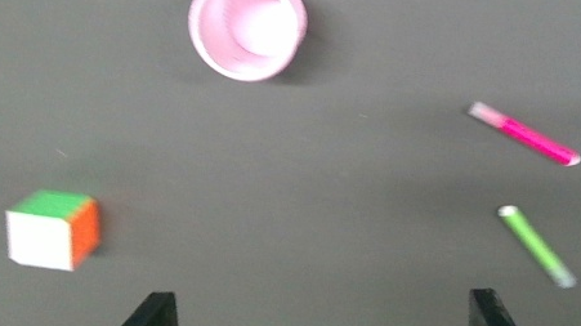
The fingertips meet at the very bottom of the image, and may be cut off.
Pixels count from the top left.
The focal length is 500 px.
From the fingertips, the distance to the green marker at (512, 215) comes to 17 inches.
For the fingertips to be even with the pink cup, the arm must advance 14 inches.
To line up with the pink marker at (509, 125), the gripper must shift right.
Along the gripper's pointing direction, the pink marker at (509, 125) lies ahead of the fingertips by 15 inches.
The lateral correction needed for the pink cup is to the left.
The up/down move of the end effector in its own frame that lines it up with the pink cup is 6 inches up.
